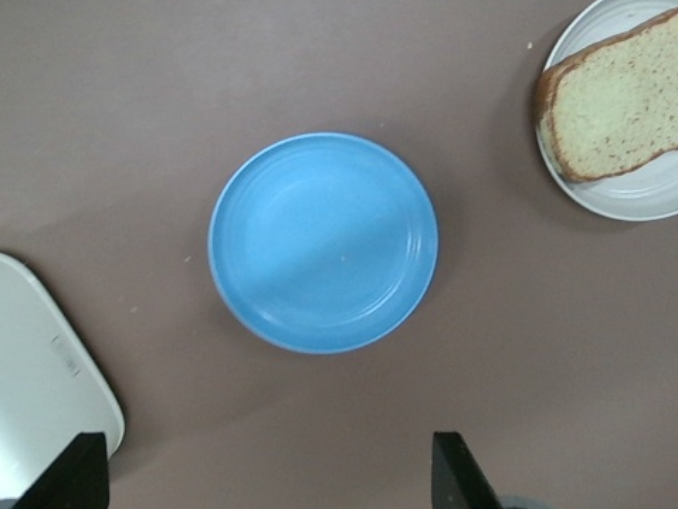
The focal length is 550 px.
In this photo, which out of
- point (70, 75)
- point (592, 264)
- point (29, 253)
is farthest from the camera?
point (592, 264)

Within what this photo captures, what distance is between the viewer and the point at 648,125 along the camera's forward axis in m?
0.465

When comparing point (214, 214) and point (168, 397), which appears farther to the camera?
point (168, 397)

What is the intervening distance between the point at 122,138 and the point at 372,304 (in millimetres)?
268

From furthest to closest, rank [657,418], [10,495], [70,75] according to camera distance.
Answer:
1. [657,418]
2. [70,75]
3. [10,495]

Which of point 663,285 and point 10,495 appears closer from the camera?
point 10,495

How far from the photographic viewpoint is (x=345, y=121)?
47.5cm

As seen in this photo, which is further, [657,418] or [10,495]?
[657,418]

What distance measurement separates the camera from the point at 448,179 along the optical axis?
49.5 cm

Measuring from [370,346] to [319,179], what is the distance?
17.1 cm

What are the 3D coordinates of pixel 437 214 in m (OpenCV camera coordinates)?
(0.088, -0.036, 0.503)

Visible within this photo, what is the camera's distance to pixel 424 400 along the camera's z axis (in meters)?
0.554

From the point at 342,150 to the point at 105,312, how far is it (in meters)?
0.268

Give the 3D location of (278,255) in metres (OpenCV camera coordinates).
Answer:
(-0.055, 0.001, 0.497)

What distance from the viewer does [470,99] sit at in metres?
0.477

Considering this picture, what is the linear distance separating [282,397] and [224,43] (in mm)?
335

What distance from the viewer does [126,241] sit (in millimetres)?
491

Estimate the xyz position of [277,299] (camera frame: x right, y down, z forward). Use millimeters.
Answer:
(-57, 41, 506)

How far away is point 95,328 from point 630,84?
0.515m

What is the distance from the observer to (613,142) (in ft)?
1.517

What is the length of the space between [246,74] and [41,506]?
1.325 ft

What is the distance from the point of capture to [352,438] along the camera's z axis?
0.561 metres

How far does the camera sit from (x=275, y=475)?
0.568 metres
